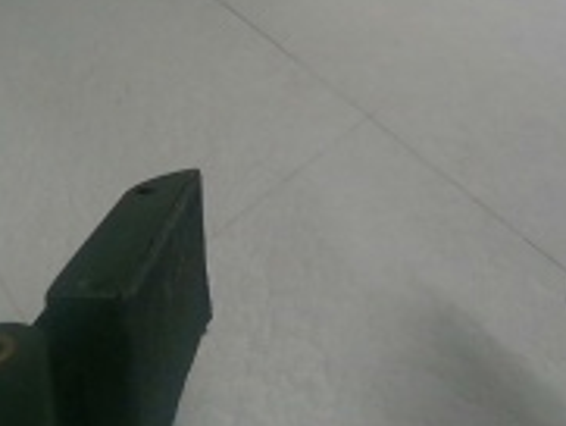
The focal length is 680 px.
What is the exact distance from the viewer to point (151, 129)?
18.1 centimetres

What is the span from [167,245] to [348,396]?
0.07 meters

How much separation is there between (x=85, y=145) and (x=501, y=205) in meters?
0.11

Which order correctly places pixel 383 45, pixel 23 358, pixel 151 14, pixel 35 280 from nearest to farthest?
pixel 23 358, pixel 35 280, pixel 383 45, pixel 151 14

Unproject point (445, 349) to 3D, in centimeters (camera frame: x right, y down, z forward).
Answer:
(3.3, 2.7, 13.7)

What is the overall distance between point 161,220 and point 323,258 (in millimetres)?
71

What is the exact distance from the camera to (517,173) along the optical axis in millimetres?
155

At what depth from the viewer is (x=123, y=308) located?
69mm

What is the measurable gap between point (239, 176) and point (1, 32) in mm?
99

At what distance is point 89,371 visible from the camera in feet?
0.23

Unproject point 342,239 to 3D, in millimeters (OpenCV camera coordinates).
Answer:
(14, 6, 154)

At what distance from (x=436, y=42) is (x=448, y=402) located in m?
0.10

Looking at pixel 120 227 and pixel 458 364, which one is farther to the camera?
pixel 458 364

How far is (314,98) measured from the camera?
0.583 ft

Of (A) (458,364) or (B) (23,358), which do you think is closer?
(B) (23,358)

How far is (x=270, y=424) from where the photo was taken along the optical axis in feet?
0.44

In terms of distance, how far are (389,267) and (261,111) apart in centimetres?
5.7

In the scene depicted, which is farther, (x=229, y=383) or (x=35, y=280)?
(x=35, y=280)

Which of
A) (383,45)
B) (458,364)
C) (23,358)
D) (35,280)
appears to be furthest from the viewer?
(383,45)

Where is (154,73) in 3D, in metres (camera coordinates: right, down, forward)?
(-0.035, -0.039, 0.191)

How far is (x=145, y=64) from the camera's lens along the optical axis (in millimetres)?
194

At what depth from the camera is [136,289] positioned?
0.236ft

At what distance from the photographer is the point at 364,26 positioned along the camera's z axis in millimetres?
189
